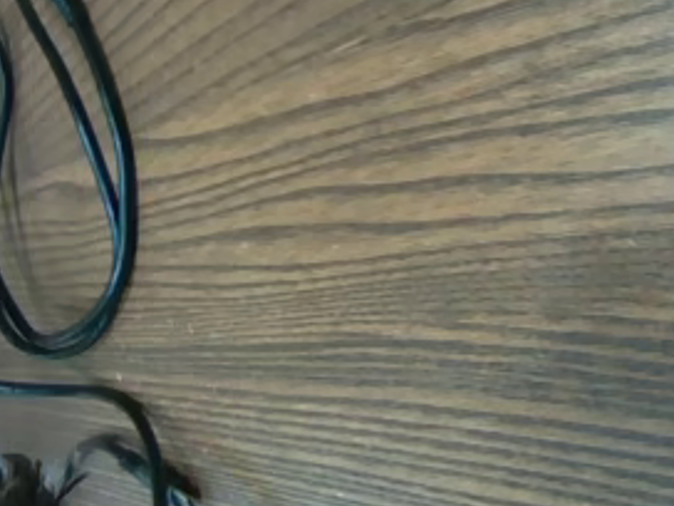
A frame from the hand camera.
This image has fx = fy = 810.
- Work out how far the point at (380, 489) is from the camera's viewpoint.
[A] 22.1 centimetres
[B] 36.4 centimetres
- A
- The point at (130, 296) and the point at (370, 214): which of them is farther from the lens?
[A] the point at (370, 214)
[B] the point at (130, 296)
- B
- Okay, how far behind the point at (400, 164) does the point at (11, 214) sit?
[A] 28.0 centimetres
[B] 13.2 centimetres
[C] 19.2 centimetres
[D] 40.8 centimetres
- C
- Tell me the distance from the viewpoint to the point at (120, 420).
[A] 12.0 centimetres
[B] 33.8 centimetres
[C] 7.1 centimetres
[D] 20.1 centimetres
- B
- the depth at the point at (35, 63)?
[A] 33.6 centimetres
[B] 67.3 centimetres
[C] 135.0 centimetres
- A
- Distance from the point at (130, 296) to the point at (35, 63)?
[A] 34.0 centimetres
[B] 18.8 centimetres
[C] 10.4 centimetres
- C
